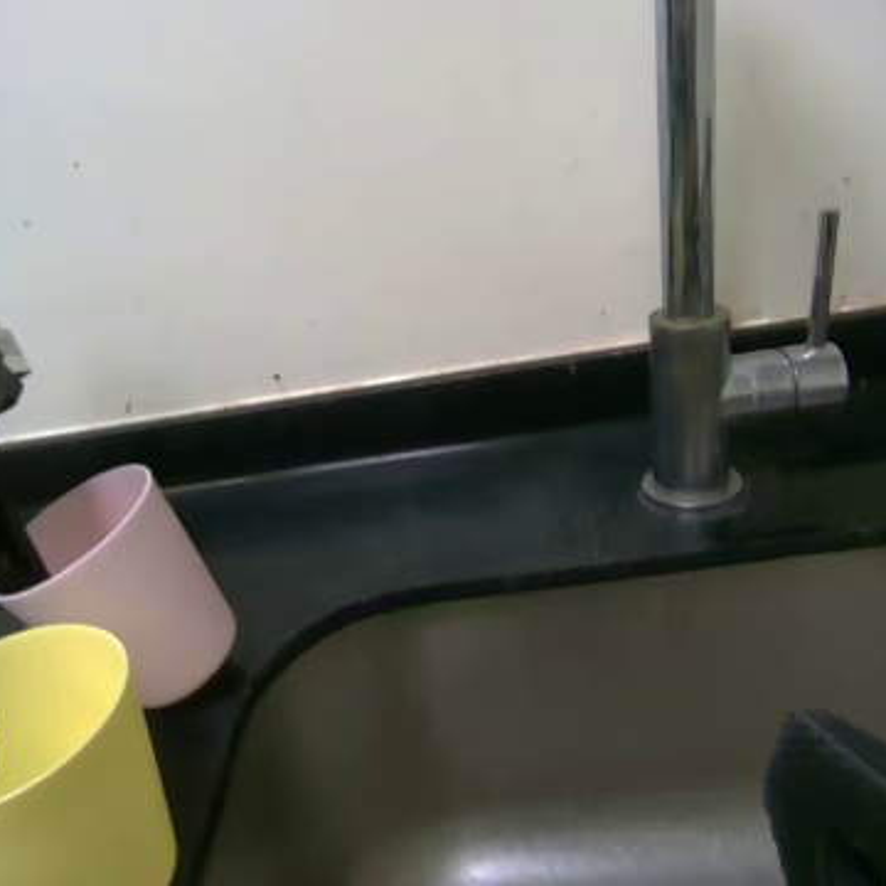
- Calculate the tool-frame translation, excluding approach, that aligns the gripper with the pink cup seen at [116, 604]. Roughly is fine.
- left: 10 cm; down: 12 cm
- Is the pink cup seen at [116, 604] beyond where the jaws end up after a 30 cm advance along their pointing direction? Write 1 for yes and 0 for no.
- 0
